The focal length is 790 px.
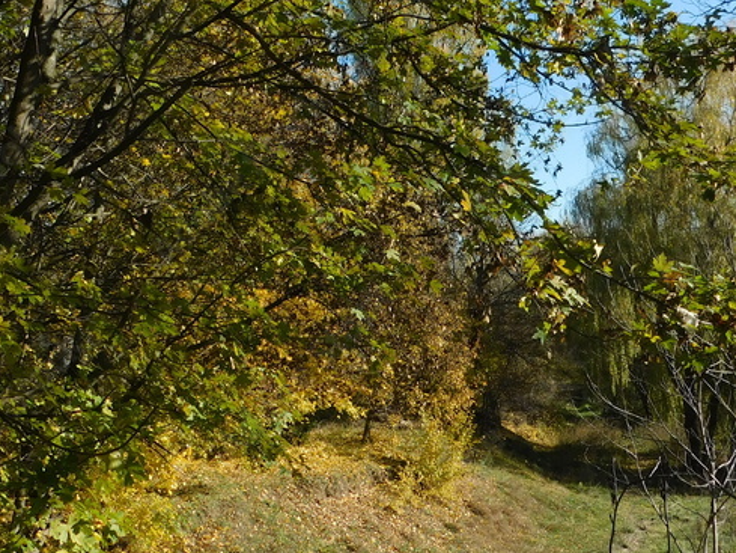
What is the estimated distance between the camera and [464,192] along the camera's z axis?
11.8 feet

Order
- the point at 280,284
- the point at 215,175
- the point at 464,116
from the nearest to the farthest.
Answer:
the point at 464,116 → the point at 215,175 → the point at 280,284

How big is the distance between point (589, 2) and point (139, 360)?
2.81 metres

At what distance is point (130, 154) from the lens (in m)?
6.01

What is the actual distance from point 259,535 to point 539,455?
14.2 metres

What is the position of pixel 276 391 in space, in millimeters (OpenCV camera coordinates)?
(-677, 837, 5860)

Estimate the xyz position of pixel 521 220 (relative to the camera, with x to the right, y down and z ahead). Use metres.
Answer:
(0.68, -0.25, 3.44)

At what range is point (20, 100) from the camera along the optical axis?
441 centimetres

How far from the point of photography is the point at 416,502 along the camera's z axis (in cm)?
1574

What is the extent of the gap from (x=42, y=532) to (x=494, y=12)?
3.41 meters

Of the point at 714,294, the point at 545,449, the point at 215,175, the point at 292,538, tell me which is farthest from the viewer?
the point at 545,449

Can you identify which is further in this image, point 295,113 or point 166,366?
point 295,113

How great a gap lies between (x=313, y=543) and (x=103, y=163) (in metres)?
9.35

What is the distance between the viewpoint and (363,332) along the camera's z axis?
17.9ft

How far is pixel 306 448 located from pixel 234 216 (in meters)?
9.96

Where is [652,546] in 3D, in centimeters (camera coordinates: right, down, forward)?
(467, 440, 1305)

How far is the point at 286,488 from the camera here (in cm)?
1389

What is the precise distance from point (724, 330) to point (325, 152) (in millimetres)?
2724

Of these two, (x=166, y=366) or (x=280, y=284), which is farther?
(x=280, y=284)

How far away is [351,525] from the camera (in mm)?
13743

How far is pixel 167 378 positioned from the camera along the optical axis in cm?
406

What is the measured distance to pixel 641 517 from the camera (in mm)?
16453

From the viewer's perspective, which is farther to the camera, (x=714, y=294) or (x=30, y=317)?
(x=30, y=317)
